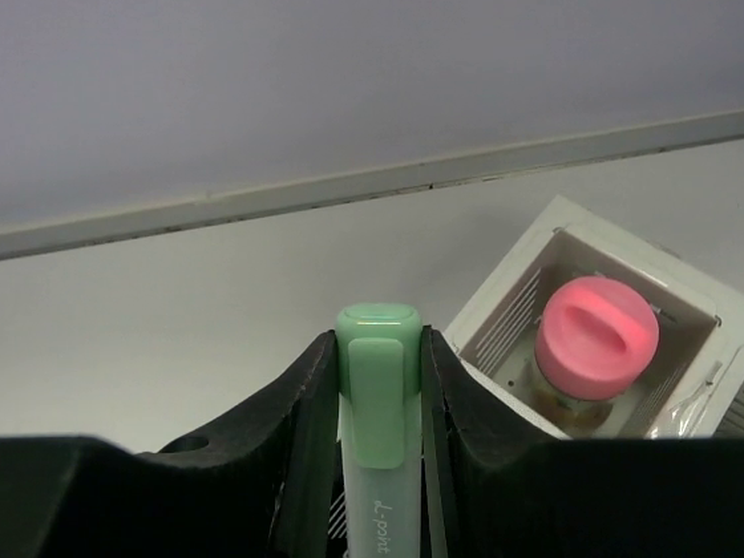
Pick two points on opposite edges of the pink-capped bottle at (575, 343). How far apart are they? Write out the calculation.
Physical span ~ 3.8 cm
Edge pixels: (542, 317), (629, 384)
Span in pixels = sqrt((629 - 542)**2 + (384 - 317)**2) = 110 px
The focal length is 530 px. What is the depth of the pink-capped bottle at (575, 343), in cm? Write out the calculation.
Distance = focal length * physical span / span in pixels = 530 * 3.8 / 110 = 18.3 cm
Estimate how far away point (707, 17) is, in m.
0.336
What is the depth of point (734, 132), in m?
0.406
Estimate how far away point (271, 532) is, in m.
0.068
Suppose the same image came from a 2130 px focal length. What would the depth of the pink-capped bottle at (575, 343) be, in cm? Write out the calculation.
Distance = focal length * physical span / span in pixels = 2130 * 3.8 / 110 = 73.6 cm
